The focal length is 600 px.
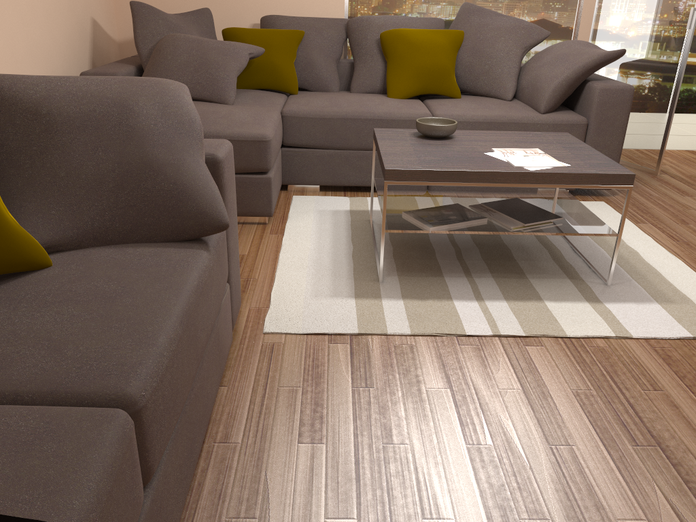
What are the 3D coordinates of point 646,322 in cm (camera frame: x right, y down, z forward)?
(127, 26, 256)

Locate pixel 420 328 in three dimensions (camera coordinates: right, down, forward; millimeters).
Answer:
(296, 277, 2469)

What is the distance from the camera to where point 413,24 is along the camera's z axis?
4.59m

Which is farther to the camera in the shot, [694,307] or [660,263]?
[660,263]

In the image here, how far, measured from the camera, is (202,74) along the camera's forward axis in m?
3.85

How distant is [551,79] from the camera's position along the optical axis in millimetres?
3955

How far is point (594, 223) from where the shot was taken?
2905 millimetres

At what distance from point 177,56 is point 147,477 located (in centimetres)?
326

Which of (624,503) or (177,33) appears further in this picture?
(177,33)

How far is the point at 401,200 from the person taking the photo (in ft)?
10.3

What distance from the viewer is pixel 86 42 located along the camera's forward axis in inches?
174

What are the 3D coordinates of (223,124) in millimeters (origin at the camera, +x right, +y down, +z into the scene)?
(-705, -774, 3405)

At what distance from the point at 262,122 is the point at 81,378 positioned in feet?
8.39

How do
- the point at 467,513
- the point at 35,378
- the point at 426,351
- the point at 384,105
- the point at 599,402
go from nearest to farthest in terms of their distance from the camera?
1. the point at 35,378
2. the point at 467,513
3. the point at 599,402
4. the point at 426,351
5. the point at 384,105

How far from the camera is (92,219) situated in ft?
5.59

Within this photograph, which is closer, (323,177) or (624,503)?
(624,503)

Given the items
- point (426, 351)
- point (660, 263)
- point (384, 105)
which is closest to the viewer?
point (426, 351)

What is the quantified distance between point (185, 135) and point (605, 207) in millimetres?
3027

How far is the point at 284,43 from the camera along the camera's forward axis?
14.7 feet

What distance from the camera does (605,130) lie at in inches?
157

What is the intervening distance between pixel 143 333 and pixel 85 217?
20.8 inches

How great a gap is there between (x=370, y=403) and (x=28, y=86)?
4.72 ft

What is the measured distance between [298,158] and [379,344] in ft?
6.52
